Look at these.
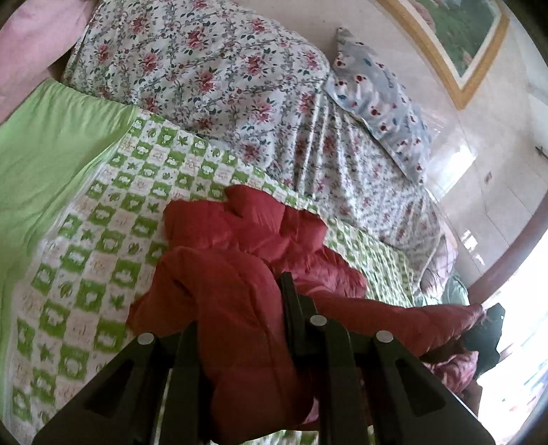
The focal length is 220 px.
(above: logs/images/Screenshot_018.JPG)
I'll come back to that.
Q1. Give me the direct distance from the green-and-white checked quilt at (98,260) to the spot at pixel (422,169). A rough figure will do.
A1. About 93 centimeters.

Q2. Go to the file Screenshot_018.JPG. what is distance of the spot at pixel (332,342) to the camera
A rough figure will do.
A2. About 7 centimeters.

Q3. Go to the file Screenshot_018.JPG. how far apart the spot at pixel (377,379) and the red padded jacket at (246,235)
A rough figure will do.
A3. About 29 centimeters.

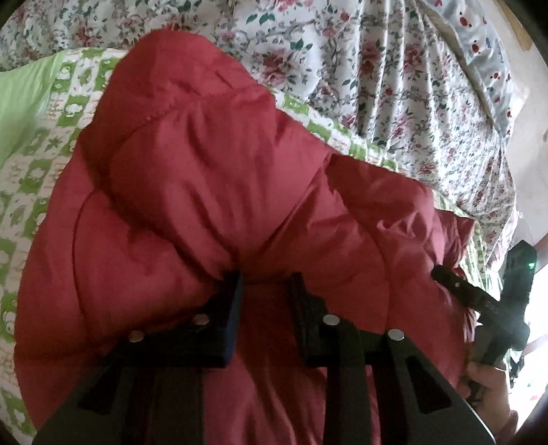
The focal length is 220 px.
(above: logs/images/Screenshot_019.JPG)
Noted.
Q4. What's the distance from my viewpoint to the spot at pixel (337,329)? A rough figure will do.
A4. About 7 centimeters.

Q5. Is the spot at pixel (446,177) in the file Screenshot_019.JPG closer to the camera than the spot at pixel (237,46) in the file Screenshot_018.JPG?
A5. No.

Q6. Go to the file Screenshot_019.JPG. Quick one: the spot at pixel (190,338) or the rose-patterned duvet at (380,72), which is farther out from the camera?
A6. The rose-patterned duvet at (380,72).

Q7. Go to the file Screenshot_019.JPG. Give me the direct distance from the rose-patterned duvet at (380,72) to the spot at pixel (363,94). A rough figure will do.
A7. About 4 centimeters.

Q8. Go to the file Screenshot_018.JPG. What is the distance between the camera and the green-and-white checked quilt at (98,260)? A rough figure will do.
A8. About 23 centimeters.

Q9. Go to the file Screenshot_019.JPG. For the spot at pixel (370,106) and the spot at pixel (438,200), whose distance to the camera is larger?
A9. The spot at pixel (438,200).

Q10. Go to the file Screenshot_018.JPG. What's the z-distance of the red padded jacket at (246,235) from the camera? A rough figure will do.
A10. About 33 centimeters.

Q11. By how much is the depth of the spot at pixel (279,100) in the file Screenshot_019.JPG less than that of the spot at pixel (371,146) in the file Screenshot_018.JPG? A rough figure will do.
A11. 37 centimeters.

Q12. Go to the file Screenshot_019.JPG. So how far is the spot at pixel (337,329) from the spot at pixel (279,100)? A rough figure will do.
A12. About 25 centimeters.

